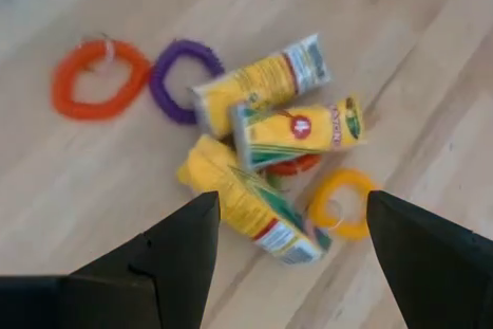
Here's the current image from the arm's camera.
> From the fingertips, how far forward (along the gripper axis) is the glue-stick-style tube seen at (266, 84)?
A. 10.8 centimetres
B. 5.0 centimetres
A. 10.8 centimetres
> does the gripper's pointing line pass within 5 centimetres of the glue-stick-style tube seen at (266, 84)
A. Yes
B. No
A. Yes
